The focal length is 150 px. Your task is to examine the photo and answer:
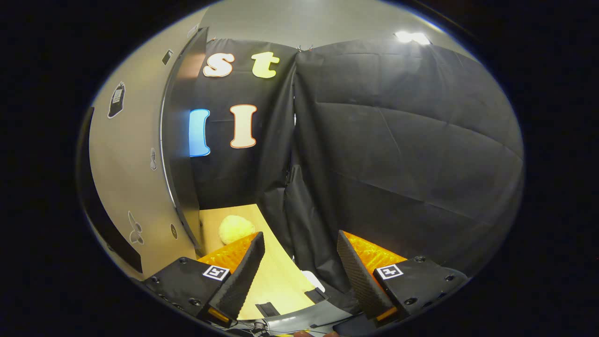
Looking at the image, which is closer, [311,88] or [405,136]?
[405,136]

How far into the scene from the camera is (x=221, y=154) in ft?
2.653

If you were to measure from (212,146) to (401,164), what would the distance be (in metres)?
0.958

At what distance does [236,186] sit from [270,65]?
100.2 centimetres

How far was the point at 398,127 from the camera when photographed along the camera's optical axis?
1.520ft

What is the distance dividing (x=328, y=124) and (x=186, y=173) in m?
0.689

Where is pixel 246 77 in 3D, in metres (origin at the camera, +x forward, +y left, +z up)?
(0.727, 0.339, 0.685)

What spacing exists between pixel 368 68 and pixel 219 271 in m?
0.849

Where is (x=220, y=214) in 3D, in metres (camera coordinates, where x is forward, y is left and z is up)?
(0.772, 0.472, -0.289)

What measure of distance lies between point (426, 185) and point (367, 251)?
1.698ft

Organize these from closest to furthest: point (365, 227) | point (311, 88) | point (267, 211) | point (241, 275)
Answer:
point (241, 275)
point (365, 227)
point (311, 88)
point (267, 211)

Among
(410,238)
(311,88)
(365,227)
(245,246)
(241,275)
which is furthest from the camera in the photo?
(311,88)

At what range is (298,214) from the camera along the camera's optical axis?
0.920 metres

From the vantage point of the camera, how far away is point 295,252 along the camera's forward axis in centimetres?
98.0

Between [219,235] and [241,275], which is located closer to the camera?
[241,275]

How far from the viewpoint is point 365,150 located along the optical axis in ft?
1.937

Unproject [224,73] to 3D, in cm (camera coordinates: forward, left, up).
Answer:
(62.5, 45.7, 68.1)

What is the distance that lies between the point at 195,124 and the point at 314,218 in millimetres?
938

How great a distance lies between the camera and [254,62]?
27.88 inches

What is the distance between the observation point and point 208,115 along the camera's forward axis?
2.186 feet

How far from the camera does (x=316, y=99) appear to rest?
0.744 meters

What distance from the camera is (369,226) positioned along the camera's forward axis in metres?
0.597
